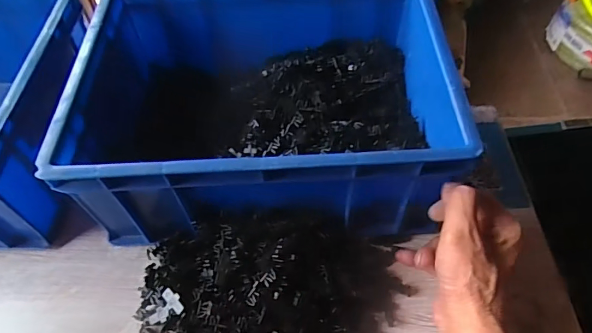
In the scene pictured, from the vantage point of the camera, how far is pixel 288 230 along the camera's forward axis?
37.5cm

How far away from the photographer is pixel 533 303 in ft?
1.207

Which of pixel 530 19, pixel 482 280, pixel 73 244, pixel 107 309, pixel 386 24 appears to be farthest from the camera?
pixel 530 19

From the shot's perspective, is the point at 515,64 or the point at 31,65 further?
the point at 515,64

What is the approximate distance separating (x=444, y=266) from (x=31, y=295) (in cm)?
37.2

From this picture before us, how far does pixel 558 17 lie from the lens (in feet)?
5.984

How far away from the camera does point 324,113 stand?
462 mm

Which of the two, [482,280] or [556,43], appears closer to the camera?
[482,280]

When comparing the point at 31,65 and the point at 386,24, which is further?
the point at 386,24

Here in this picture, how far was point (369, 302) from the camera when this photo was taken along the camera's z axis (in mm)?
373

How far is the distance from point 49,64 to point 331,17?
1.000 ft

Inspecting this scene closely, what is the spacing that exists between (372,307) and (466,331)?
9.7 cm

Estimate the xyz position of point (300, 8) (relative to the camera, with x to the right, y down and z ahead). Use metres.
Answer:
(0.006, -0.181, 0.513)

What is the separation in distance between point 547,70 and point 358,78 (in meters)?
1.591

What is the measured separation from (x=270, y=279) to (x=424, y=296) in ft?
0.478

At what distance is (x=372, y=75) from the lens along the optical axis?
1.604 feet

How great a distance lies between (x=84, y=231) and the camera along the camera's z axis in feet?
1.453

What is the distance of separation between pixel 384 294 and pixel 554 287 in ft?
0.505

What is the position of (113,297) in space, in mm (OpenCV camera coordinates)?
(-172, 125, 393)

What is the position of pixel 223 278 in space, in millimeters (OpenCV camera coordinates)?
(-61, 95, 352)

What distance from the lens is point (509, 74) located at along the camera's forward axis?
1783mm

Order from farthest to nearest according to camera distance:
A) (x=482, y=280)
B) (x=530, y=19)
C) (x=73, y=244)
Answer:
1. (x=530, y=19)
2. (x=73, y=244)
3. (x=482, y=280)

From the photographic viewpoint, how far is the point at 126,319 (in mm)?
376
